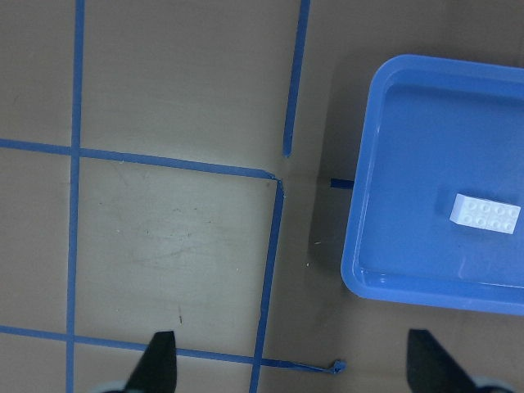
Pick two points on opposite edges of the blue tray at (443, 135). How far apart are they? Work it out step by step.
True size ≈ 26.7 cm
Opposite edges: (430, 304), (458, 60)
Size in the image = √((458 − 430)² + (304 − 60)²) = 246 px
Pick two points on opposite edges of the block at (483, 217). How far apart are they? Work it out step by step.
True size ≈ 3.3 cm
Opposite edges: (481, 229), (487, 200)
Size in the image = √((487 − 481)² + (229 − 200)²) = 30 px
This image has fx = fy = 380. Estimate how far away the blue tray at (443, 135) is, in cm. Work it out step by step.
Depth = focal length × true size / size in the image = 380 × 26.7 / 246 = 41.2 cm
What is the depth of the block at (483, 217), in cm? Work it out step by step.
Depth = focal length × true size / size in the image = 380 × 3.3 / 30 = 41.8 cm
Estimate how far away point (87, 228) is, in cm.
45.7
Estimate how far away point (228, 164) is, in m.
0.439
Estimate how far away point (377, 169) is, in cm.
43.4
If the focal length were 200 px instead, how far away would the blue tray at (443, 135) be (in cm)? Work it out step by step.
Depth = focal length × true size / size in the image = 200 × 26.7 / 246 = 21.7 cm
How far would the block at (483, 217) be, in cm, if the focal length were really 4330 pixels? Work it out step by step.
Depth = focal length × true size / size in the image = 4330 × 3.3 / 30 = 476.3 cm
